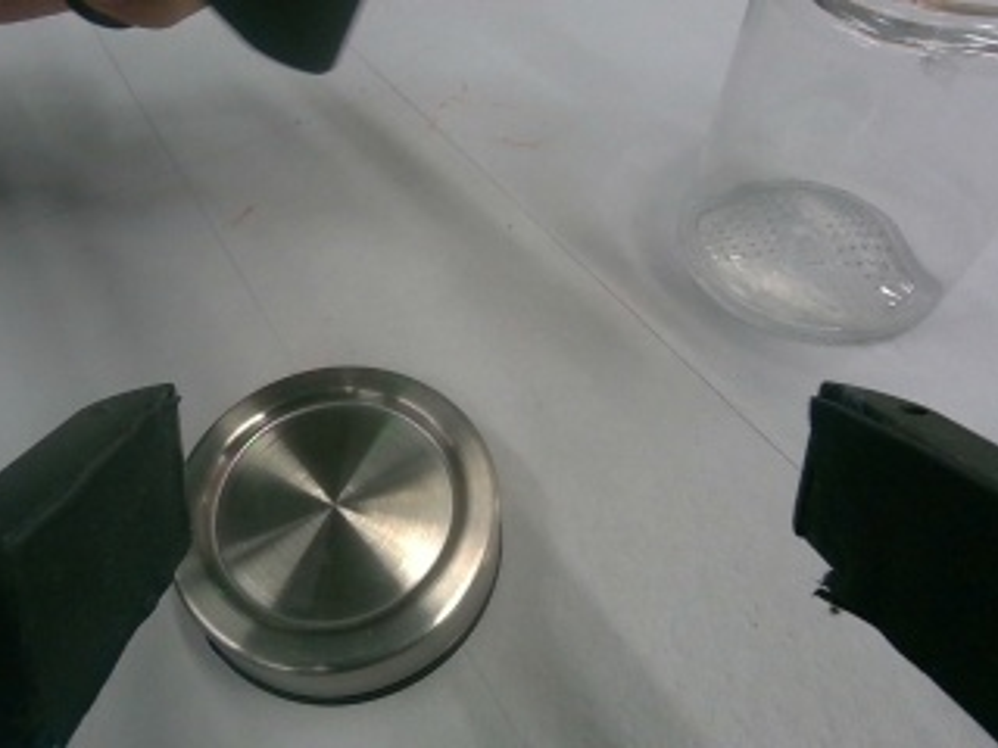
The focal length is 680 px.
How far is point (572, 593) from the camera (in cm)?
15.0
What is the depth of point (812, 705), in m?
0.134
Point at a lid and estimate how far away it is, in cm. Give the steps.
Pixel: (341, 525)
Edge pixels: (339, 369), (339, 699)
Apparent span = 699 - 369 = 330 px
Real span ≈ 7.2 cm
Distance = focal length * real span / apparent span = 680 * 7.2 / 330 = 14.8 cm
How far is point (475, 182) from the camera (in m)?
0.237
